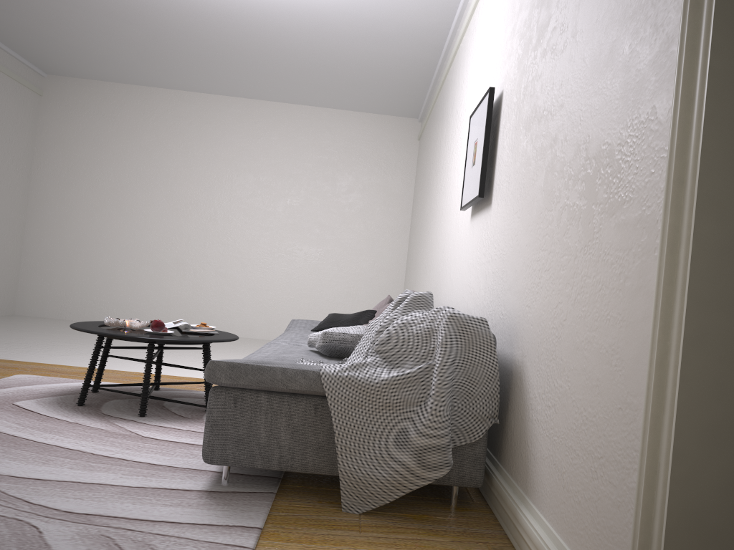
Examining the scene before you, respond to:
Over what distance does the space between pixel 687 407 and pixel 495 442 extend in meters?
1.48

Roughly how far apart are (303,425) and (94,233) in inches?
281

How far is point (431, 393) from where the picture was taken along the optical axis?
231 cm

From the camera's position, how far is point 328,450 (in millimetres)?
2387

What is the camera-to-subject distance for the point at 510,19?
3261mm

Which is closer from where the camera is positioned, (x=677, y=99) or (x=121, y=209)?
(x=677, y=99)

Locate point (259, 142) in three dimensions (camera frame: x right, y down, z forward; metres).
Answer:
(-1.80, -1.80, 8.57)

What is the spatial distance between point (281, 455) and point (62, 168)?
7.53 meters

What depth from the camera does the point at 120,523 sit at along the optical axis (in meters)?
1.97

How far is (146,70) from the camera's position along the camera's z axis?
782cm

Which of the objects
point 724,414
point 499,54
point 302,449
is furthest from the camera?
point 499,54

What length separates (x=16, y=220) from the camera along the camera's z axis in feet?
26.7

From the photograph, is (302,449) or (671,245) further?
(302,449)

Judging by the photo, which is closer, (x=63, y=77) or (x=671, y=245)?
(x=671, y=245)

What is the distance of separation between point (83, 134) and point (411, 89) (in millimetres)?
4461

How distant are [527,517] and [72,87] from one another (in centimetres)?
862

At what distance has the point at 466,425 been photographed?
7.88 feet

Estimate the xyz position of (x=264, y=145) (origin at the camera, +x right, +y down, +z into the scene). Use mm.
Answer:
(-1734, -1767, 8580)

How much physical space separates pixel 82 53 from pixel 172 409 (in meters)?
5.60

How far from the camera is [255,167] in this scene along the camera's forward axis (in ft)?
28.1

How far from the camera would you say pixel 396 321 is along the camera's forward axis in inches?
99.8

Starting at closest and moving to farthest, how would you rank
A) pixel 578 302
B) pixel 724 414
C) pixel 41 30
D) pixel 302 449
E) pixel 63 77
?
pixel 724 414, pixel 578 302, pixel 302 449, pixel 41 30, pixel 63 77

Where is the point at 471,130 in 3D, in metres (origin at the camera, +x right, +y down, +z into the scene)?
(0.47, -0.86, 3.75)
